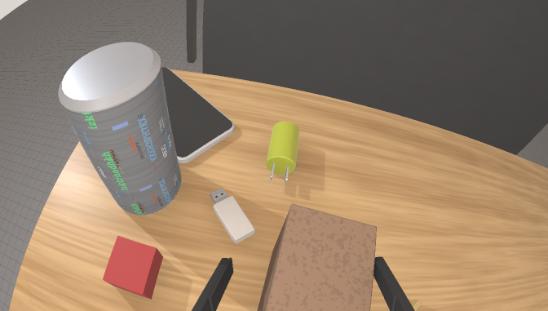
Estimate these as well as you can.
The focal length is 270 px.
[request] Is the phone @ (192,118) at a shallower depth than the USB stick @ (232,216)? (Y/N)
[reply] N
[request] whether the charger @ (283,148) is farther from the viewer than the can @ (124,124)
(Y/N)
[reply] Y
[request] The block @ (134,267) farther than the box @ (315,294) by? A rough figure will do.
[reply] By about 47 millimetres.
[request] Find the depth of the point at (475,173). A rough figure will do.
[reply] Estimated at 299 millimetres.
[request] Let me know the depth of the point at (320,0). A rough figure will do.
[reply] That's 525 millimetres.
